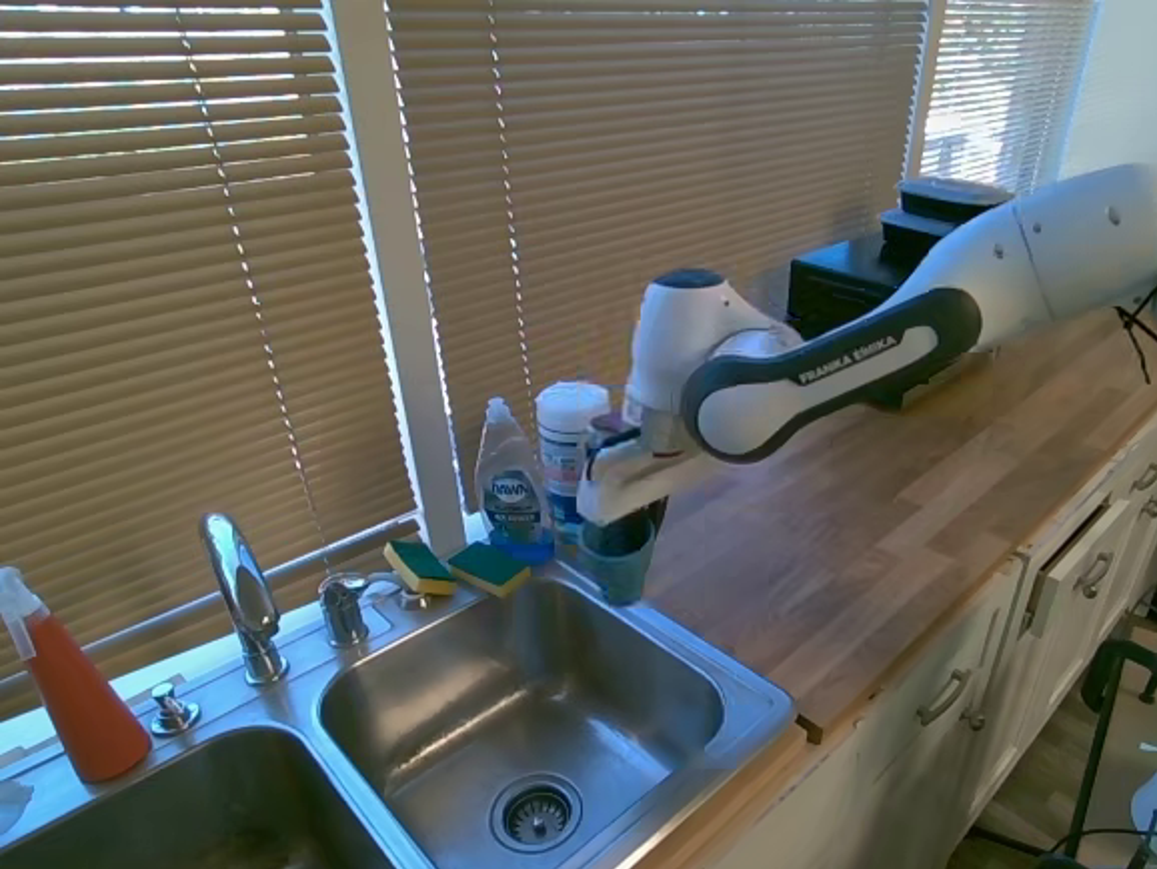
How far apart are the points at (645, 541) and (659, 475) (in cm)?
10.0
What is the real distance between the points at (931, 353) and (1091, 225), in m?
0.15
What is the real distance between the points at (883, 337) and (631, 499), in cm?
32.9
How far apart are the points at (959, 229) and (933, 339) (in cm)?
10.8
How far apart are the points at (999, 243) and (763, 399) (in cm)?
22.2
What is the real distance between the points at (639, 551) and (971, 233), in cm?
50.0
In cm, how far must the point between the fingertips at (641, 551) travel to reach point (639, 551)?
1.2
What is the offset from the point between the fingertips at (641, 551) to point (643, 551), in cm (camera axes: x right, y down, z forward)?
0.2, -0.2, -1.7
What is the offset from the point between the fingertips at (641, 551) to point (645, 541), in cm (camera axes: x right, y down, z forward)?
0.5, -1.4, -2.5
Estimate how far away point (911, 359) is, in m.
0.66
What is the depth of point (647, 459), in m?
0.86
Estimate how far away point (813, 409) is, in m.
0.69
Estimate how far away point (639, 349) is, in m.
0.81
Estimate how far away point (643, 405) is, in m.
0.83
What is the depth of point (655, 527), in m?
0.95
